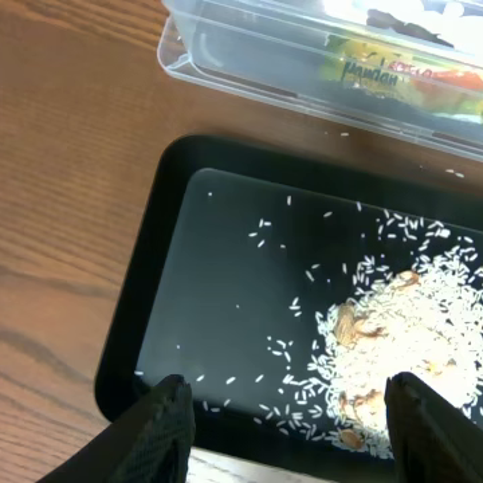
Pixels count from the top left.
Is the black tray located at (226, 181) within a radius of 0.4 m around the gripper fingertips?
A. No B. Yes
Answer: B. Yes
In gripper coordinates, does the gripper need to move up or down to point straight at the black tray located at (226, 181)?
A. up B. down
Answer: B. down
